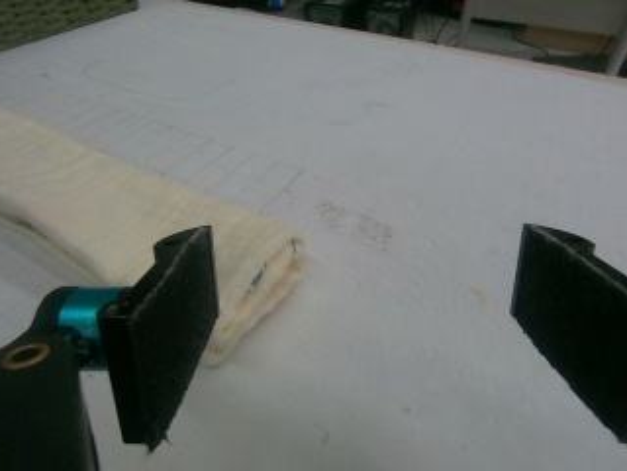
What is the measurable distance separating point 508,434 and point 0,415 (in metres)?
0.155

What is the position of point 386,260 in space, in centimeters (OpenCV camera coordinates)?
(3.8, 1.3, 21.9)

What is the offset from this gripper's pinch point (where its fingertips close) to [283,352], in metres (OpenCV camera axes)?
(-0.024, 0.043, 0.068)

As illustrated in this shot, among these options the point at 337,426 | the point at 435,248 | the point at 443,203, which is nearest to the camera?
the point at 337,426

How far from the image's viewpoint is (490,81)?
0.383m

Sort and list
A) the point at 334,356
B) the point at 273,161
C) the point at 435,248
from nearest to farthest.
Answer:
the point at 334,356 → the point at 435,248 → the point at 273,161

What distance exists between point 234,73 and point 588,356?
0.385 m

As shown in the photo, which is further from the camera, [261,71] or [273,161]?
[261,71]

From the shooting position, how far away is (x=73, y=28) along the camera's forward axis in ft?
1.633

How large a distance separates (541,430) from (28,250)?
25.4 centimetres

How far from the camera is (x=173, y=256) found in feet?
0.301

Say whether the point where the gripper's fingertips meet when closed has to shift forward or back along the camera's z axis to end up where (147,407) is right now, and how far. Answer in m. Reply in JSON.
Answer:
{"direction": "back", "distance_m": 0.036}

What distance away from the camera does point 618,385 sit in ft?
0.234

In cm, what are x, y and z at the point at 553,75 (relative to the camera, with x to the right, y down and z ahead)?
(22.5, -15.0, 39.2)

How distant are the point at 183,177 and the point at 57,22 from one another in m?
0.356

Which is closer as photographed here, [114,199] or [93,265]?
[93,265]

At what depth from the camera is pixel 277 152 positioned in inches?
11.64

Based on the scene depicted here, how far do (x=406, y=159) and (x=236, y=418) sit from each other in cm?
19.8

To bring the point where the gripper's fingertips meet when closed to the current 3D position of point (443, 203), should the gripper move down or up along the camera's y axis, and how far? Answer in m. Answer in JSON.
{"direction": "up", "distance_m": 0.026}

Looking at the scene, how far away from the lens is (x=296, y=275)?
8.18 inches

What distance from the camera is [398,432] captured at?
0.155 metres

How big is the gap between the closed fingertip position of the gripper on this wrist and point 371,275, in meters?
0.101

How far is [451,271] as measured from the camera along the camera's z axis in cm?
21.2

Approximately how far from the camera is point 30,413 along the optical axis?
6.2cm

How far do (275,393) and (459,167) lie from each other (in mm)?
191

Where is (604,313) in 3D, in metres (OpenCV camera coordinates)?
(0.052, 0.014, 0.075)
